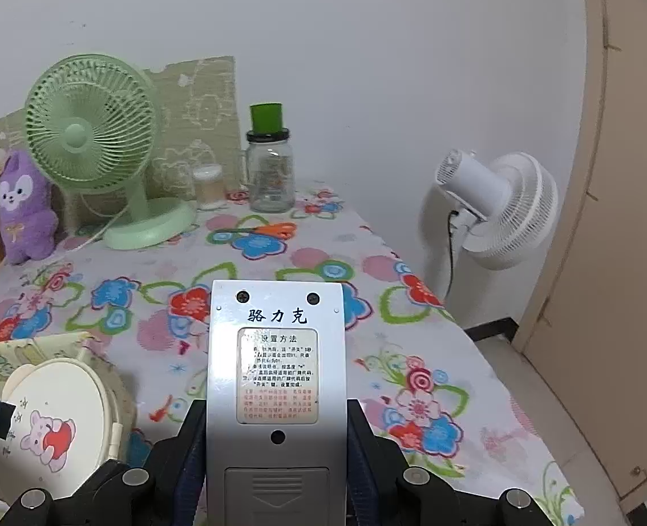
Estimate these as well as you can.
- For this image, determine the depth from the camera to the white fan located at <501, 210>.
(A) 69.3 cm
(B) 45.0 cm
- A
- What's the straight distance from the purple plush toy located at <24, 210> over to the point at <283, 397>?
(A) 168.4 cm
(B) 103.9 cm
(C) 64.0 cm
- C
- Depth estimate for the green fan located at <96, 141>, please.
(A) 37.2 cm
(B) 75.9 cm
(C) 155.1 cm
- A
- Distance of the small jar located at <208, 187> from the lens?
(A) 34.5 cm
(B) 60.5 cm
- B
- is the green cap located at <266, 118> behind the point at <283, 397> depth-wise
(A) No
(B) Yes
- B
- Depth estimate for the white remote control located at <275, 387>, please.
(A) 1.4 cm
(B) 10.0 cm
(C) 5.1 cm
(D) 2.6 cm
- B
